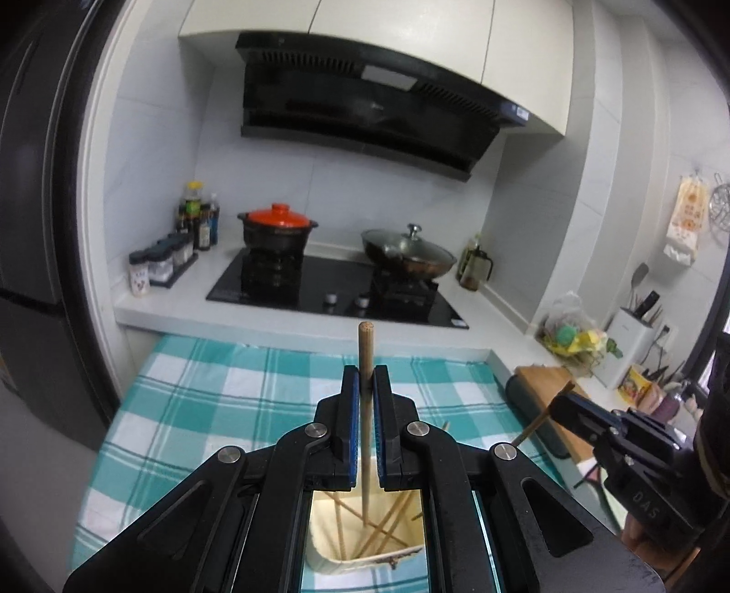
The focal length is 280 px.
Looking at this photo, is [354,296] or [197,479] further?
[354,296]

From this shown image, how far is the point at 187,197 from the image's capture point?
80.4 centimetres

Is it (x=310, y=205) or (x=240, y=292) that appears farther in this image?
(x=310, y=205)

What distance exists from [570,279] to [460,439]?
2.259 ft

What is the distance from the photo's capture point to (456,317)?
0.84 m

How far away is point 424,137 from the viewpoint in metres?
0.83

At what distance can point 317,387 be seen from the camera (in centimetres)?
54.0

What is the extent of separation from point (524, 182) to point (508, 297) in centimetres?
45.5

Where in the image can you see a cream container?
[365,543]

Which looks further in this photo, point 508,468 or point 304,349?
point 304,349

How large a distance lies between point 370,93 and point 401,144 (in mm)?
236

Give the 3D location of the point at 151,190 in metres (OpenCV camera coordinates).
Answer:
(-0.594, -0.312, 0.581)

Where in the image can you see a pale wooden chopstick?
(366, 347)

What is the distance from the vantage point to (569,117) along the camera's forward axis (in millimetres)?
609

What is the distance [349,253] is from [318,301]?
1.385ft

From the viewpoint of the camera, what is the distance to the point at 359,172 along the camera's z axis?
987 mm

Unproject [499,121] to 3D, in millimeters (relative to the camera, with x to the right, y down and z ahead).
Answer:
(446, -590, 700)

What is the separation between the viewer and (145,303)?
1.758 feet

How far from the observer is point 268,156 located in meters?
0.90

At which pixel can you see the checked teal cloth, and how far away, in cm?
(205,402), 43.0 cm
